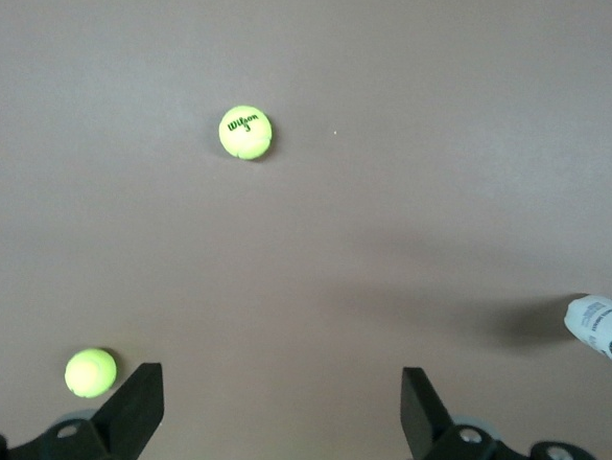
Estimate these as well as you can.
the spot at column 299, row 37/the spot at column 552, row 423 farther from lens ... The spot at column 552, row 423
camera range to the spot at column 89, row 199 ... 58.7 centimeters
camera range to the spot at column 466, row 255 ... 60.3 centimeters
measured depth of the spot at column 34, row 33 ... 55.3 centimeters
the spot at column 34, row 33 / the spot at column 512, row 354 distance ... 83.7 centimeters
viewer distance to the spot at column 190, row 62 ... 55.9 centimeters
